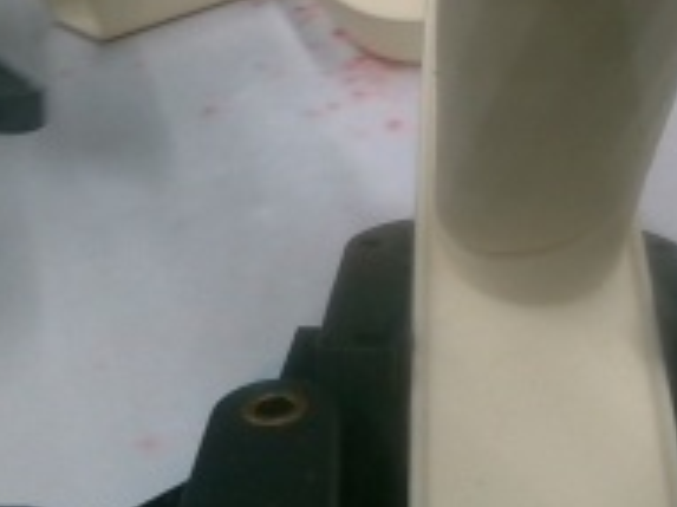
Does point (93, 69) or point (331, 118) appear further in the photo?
point (93, 69)

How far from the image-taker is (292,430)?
0.070 metres

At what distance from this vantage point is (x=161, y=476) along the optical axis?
6.74 inches

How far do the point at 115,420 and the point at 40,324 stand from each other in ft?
0.122

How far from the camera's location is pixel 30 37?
0.932 feet

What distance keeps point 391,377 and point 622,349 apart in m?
0.026

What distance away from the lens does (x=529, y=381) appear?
0.082 metres

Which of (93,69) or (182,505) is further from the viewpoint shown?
(93,69)

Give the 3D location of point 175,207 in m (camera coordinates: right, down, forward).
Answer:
(-0.044, -0.013, 0.221)

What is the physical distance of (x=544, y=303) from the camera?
0.288 ft

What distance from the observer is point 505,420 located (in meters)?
0.079

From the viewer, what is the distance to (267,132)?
235 millimetres

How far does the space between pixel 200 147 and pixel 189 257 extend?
0.041m

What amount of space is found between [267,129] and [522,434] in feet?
0.565

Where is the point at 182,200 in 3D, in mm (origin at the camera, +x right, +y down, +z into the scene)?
(-42, -15, 223)

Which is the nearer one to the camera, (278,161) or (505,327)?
(505,327)

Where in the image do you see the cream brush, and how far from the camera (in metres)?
[547, 427], 0.078 metres

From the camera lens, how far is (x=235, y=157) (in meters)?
0.230
